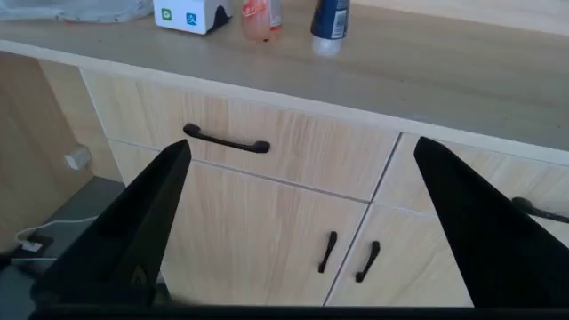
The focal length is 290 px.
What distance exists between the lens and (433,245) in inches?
19.65

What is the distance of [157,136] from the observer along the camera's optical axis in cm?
46.9

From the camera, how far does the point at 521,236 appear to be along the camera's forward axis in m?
0.07

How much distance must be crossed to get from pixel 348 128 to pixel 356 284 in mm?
404

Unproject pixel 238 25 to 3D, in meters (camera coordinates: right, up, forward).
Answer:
(-0.083, 0.246, 0.535)

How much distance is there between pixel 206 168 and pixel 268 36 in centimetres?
24.1

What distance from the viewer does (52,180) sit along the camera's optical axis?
3.995 ft

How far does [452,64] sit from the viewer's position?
482 mm

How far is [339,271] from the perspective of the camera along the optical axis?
60.9 centimetres

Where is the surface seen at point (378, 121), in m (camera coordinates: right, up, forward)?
(0.115, 0.047, 0.360)

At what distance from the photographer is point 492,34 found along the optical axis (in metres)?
0.60

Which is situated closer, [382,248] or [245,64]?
[245,64]

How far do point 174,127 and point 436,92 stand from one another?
1.257 feet

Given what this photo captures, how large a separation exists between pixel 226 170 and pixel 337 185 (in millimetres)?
180

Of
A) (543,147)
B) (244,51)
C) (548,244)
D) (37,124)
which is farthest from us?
(37,124)

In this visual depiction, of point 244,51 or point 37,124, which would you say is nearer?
point 244,51

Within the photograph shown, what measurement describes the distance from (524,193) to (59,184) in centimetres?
154.8

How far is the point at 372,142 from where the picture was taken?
0.38 m

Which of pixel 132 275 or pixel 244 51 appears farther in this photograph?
pixel 244 51

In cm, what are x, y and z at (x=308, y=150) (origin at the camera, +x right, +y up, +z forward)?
(3.5, 1.3, 41.1)

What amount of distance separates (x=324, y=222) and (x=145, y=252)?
1.480 feet

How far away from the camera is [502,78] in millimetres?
460

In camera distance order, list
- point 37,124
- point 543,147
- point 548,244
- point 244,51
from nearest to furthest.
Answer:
point 548,244
point 543,147
point 244,51
point 37,124
